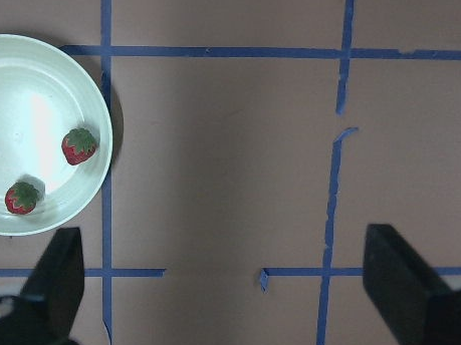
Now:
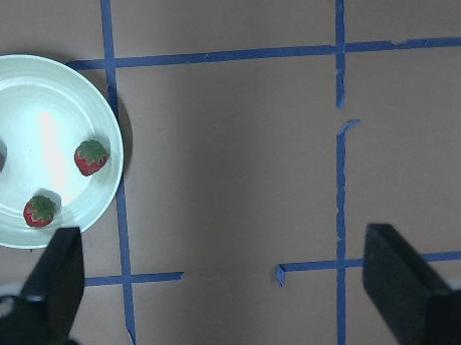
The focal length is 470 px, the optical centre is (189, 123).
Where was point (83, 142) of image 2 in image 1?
[73, 130]
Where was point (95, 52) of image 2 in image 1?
[92, 38]
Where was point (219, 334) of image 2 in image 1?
[197, 334]
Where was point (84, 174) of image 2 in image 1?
[71, 162]
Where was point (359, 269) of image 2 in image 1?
[343, 277]
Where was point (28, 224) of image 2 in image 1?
[9, 210]
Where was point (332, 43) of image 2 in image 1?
[338, 47]
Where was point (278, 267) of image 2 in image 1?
[262, 270]
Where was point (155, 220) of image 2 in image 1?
[141, 215]
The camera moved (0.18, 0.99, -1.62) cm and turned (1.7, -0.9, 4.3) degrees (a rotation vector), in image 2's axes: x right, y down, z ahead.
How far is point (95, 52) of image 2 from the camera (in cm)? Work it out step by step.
In image 1: (92, 38)
Lens distortion: small
Corrected for the turn = (92, 38) rotated by (-1.7, 0.9, -4.3) degrees = (95, 60)
Shift in y = 60 - 52 = 8 px, too small to triangulate
Depth by eye: about 48.1 cm
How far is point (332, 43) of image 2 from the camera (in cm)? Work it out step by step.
In image 1: (338, 47)
Lens distortion: small
Corrected for the turn = (338, 47) rotated by (-1.7, 0.9, -4.3) degrees = (340, 50)
Shift in x = 340 - 332 = 8 px, too small to triangulate
Depth by eye: about 48.7 cm
